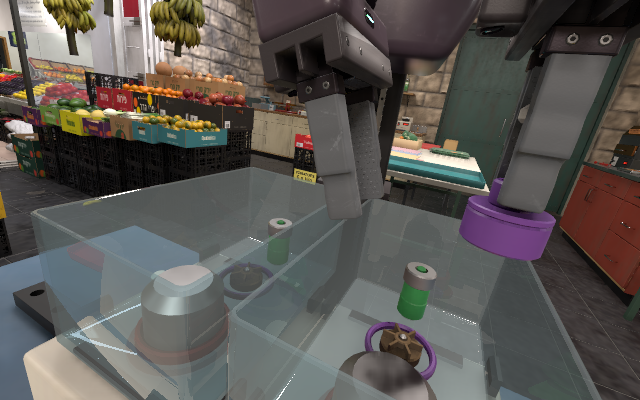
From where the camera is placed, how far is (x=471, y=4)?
0.333 meters

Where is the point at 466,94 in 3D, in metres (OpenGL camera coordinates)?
(2.304, 1.659, -4.422)

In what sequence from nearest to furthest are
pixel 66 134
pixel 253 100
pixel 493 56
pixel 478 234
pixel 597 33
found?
pixel 597 33
pixel 478 234
pixel 66 134
pixel 493 56
pixel 253 100

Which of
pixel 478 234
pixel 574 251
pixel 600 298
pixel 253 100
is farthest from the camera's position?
pixel 253 100

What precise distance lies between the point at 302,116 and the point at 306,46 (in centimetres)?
491.1

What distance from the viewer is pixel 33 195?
8.194 ft

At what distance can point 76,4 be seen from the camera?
2499 mm

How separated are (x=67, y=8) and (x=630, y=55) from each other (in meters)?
6.231

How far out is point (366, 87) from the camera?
0.210 m

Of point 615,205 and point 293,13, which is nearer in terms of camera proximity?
point 293,13

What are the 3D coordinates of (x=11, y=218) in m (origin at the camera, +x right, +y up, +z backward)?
(-2.280, -0.137, -2.078)

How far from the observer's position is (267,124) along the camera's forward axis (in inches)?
205.69

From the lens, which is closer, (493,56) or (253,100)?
(493,56)

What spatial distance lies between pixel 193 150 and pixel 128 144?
2.199 feet

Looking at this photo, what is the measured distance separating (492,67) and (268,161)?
12.666ft

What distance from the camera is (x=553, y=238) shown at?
3207 mm

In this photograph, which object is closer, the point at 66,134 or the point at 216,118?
the point at 216,118

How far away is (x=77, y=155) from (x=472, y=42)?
5.199 metres

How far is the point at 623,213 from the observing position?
2.231m

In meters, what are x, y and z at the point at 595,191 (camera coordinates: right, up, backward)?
(2.676, 0.083, -2.731)

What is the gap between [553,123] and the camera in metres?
0.130

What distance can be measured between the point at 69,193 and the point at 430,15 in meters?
3.392

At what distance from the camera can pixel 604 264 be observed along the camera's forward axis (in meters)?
2.290
